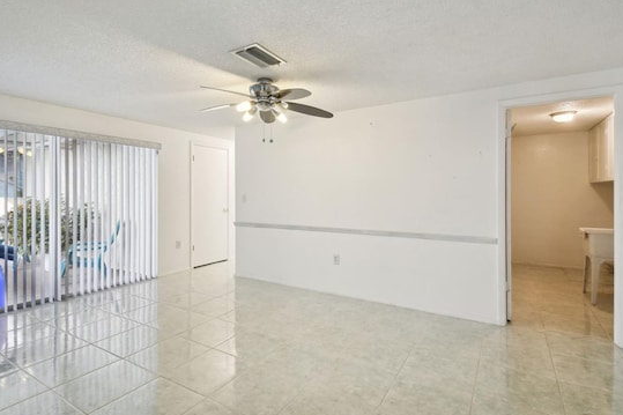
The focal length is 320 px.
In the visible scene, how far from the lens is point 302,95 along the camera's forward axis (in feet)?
8.56

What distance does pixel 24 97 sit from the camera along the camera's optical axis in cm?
342

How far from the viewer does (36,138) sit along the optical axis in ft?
11.7

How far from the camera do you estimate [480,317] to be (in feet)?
11.0

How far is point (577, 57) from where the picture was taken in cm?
252

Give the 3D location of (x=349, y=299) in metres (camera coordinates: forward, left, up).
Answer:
(4.02, -0.47, -1.14)

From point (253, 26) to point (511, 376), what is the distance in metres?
2.96

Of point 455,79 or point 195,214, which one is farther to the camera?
point 195,214

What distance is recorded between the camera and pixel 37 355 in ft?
8.23

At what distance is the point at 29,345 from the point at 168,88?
258 cm

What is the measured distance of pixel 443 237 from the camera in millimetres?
3538

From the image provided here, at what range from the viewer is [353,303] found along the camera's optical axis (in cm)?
388

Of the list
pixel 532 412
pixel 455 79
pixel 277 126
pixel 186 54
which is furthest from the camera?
pixel 277 126

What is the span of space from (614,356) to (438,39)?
111 inches

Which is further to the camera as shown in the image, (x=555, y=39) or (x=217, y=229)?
(x=217, y=229)

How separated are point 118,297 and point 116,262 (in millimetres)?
648

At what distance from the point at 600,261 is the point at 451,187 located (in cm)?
201

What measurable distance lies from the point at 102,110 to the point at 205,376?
354 cm

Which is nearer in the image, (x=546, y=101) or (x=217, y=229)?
(x=546, y=101)

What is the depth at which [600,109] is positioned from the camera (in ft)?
13.8

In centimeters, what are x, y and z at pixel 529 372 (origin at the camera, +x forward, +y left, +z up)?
(237, -157, -118)

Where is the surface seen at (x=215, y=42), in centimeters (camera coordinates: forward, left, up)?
(221, 68, 117)

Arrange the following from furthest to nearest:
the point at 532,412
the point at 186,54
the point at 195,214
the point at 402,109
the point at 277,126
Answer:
the point at 195,214
the point at 277,126
the point at 402,109
the point at 186,54
the point at 532,412
